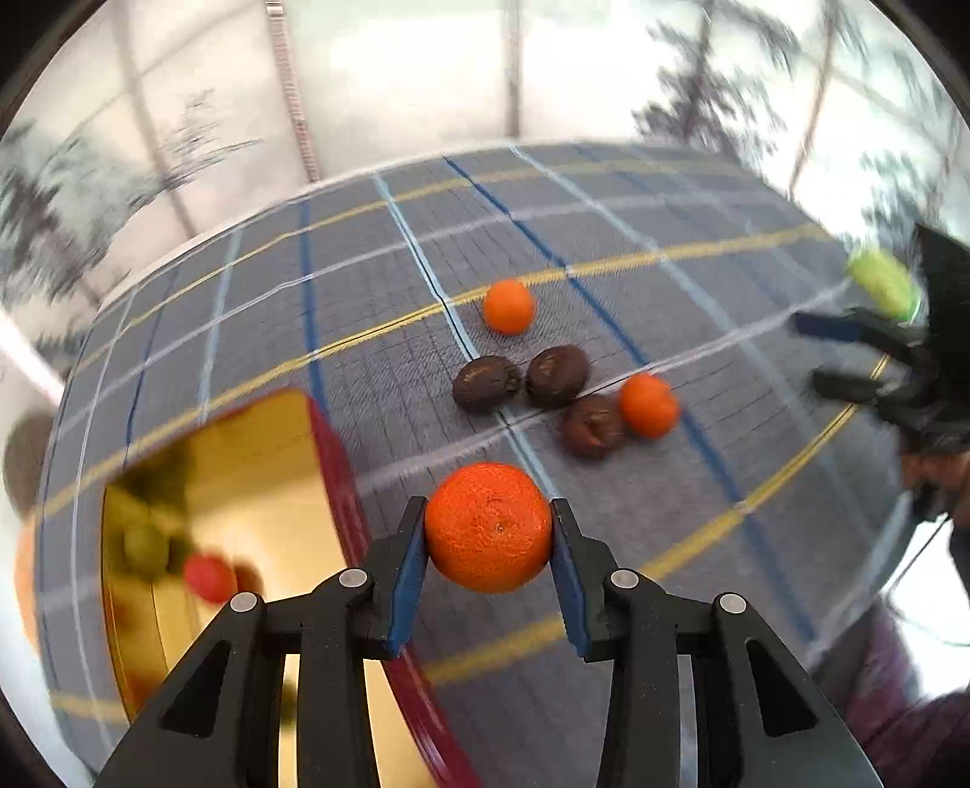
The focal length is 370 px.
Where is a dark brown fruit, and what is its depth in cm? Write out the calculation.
Location: (557, 373)
Opposite edges: (526, 376), (587, 376)
Apparent size = 587 - 526 = 61 px
Actual size: about 3.5 cm
Distance = focal length * actual size / apparent size = 370 * 3.5 / 61 = 21.2 cm
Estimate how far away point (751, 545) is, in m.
0.167
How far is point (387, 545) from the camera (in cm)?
8.9
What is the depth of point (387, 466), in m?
0.205
